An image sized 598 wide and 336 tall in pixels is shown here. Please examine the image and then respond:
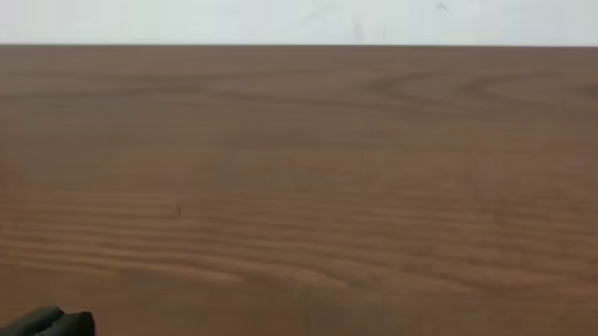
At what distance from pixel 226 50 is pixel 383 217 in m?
0.33

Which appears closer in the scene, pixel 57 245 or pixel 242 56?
pixel 57 245

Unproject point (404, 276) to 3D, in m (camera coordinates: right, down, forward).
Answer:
(0.062, 0.063, 0.327)

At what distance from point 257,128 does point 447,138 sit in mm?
158

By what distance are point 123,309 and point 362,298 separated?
134 mm

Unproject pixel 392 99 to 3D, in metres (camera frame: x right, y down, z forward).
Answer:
(0.086, -0.063, 0.504)

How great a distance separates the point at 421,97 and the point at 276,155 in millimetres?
151

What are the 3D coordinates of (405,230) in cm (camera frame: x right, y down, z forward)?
(7.0, 4.0, 36.0)

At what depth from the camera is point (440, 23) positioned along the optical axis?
57.7 cm

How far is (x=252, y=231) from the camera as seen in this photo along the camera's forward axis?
1.225 ft

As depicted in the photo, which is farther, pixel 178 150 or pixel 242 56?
pixel 242 56

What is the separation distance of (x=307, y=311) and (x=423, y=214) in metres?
0.11

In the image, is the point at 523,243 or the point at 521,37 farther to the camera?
the point at 521,37

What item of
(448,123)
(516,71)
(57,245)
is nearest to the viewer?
(57,245)

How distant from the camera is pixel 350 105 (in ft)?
1.63

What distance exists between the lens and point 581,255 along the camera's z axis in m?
0.32

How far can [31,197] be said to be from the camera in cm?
42.8

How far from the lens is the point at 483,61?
0.55 meters

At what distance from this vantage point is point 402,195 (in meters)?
0.39

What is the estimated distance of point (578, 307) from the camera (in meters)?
0.29

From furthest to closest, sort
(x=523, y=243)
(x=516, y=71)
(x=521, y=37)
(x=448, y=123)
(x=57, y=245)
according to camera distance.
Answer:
1. (x=521, y=37)
2. (x=516, y=71)
3. (x=448, y=123)
4. (x=57, y=245)
5. (x=523, y=243)

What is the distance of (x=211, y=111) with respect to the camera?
51.3 cm

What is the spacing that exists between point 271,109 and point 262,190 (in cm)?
12.0
